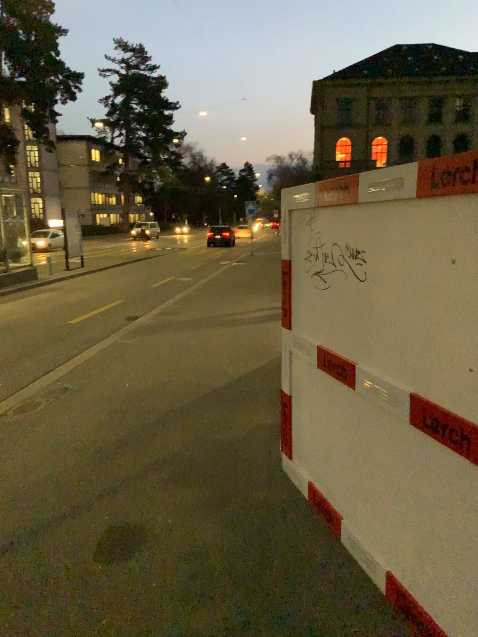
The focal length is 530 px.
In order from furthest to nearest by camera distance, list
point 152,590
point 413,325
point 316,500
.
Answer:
point 316,500 → point 152,590 → point 413,325

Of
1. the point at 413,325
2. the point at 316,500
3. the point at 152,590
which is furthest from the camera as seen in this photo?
the point at 316,500

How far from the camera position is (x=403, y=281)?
2.40m

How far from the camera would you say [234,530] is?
330cm

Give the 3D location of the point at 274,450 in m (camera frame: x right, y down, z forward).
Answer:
(0.30, 1.17, 4.43)

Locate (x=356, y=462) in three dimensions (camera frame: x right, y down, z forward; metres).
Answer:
(0.66, 0.85, 2.96)

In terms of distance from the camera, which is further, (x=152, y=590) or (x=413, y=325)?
(x=152, y=590)

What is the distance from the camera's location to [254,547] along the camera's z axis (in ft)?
10.2

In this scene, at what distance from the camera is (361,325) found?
9.23 feet

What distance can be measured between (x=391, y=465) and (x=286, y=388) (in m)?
1.47

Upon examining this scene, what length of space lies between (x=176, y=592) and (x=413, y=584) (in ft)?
3.90

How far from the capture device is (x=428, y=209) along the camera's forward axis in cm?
218

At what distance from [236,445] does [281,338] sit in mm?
1164

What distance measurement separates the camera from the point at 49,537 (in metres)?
3.25

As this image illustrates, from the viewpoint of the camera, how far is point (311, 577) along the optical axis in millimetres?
2842

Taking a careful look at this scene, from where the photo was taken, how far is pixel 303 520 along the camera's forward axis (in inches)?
134

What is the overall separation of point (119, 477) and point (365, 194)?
274 centimetres

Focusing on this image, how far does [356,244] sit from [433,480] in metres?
1.22

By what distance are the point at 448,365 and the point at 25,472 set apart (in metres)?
3.32

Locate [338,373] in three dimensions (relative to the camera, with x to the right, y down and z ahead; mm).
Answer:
(591, 363, 3104)

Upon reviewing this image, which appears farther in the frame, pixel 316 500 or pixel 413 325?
pixel 316 500

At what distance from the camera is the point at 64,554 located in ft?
10.1
